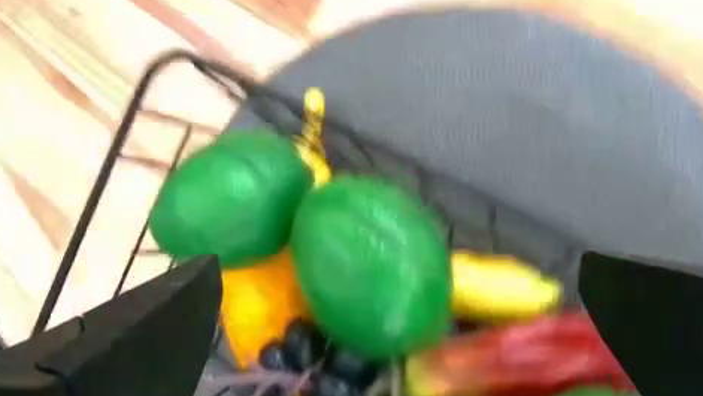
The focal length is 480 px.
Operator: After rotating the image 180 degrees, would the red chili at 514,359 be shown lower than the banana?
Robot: No.
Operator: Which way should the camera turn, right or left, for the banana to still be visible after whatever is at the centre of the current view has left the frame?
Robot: Right.
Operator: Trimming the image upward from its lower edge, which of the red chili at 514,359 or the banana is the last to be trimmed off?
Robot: The banana.
